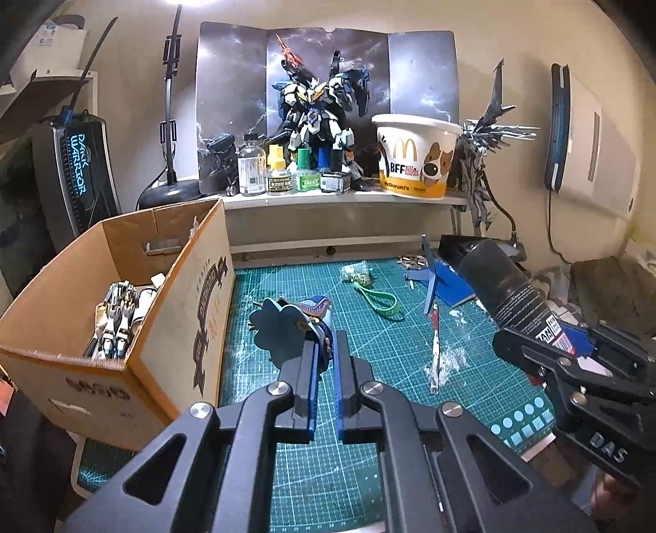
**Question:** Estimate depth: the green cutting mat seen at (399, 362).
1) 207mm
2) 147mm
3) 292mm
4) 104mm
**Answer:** 3)

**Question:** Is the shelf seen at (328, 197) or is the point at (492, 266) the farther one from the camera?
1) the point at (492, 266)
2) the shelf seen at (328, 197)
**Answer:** 2)

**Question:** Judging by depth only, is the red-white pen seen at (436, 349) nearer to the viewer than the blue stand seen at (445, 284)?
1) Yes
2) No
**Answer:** 1)

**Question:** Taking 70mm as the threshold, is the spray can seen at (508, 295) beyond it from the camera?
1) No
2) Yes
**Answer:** 2)

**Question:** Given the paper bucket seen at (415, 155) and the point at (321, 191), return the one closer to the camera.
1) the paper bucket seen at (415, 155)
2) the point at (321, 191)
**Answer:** 1)

